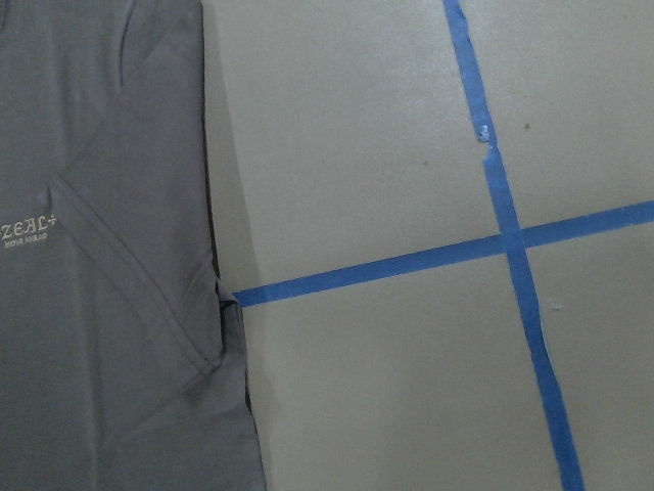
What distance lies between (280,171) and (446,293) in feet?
0.385

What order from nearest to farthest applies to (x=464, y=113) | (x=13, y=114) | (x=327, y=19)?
(x=464, y=113) < (x=327, y=19) < (x=13, y=114)

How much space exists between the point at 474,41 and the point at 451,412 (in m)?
0.200

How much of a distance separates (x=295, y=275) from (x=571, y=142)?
0.162 m

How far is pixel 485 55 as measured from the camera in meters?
0.258

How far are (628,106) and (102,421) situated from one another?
13.44 inches

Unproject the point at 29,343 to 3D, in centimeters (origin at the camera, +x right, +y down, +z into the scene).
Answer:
(-19.3, 6.4, 30.3)

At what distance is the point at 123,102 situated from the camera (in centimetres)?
30.9

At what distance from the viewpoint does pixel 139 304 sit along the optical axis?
11.25 inches

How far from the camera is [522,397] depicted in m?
0.235

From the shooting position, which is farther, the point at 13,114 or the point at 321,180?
the point at 13,114

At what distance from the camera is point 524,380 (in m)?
0.235

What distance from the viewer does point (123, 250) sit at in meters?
0.294

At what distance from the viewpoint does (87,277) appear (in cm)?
29.8

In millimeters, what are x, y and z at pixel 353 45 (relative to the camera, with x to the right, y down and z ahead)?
(15, -116, 277)

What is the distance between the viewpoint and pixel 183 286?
27.8 cm

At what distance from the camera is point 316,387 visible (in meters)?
0.259

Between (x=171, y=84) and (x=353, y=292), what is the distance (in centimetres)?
17.7

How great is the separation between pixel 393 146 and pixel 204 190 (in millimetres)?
115

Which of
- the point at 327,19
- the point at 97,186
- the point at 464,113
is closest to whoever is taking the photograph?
the point at 464,113

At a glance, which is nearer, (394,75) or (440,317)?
(440,317)

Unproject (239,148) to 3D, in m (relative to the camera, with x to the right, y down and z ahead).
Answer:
(-0.054, -0.058, 0.287)

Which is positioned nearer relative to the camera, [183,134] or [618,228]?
[618,228]
